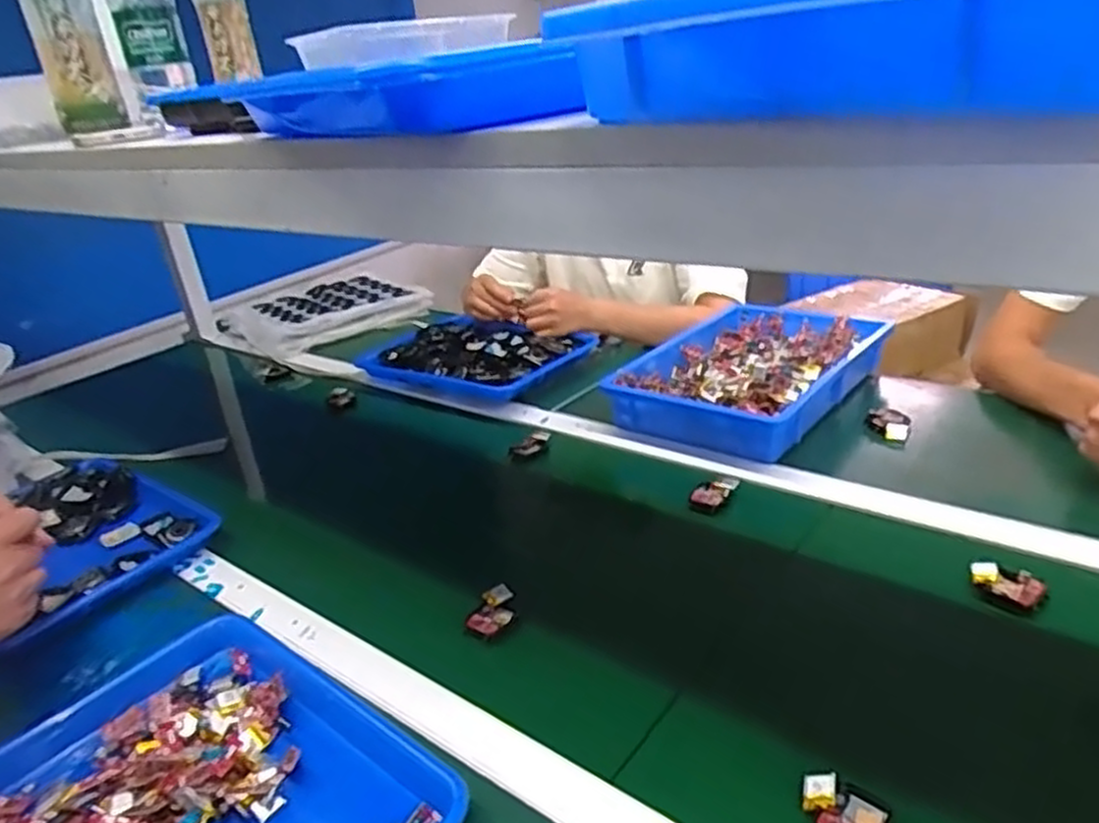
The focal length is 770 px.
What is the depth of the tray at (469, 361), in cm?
118.0
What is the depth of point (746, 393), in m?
0.970
